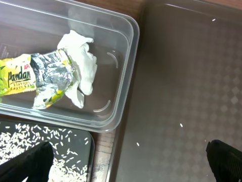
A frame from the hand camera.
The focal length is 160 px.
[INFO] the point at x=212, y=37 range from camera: 28.6 centimetres
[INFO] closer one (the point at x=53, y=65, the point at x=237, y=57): the point at x=53, y=65
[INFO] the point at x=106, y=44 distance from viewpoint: 26.7 centimetres
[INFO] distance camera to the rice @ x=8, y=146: 25.3 centimetres
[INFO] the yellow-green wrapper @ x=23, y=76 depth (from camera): 25.3 centimetres
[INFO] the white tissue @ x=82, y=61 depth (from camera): 23.4 centimetres
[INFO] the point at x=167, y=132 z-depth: 26.5 centimetres
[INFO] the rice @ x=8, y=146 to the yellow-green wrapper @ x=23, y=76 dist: 10.7 centimetres
